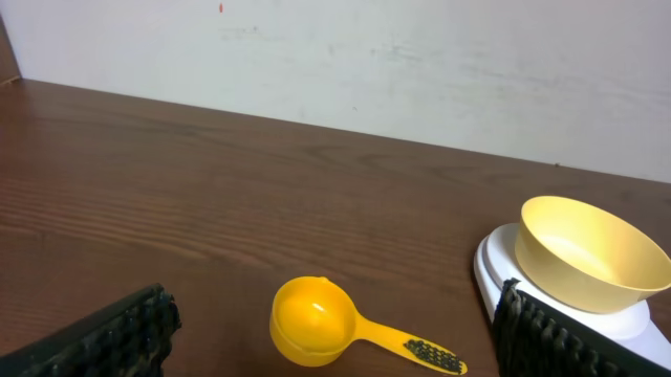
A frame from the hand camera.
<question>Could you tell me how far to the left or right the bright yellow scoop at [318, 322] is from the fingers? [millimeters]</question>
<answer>Left by 15 millimeters</answer>
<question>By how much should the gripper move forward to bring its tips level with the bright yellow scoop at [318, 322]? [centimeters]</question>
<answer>12.3 centimeters</answer>
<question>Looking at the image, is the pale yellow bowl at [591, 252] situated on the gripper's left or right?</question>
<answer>Right</answer>
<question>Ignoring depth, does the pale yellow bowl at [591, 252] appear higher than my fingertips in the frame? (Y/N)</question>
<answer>Y</answer>
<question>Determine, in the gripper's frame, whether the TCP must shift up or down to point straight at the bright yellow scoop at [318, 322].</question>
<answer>Down</answer>
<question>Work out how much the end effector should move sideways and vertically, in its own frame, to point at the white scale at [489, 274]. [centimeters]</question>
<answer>Right by 14.3 centimeters and down by 14.3 centimeters</answer>
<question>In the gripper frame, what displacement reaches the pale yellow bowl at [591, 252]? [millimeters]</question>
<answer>Right by 248 millimeters, down by 129 millimeters and forward by 199 millimeters</answer>
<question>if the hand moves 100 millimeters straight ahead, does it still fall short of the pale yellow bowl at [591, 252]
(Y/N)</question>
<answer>Y</answer>
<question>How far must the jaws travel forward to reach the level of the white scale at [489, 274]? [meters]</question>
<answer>0.183 meters</answer>
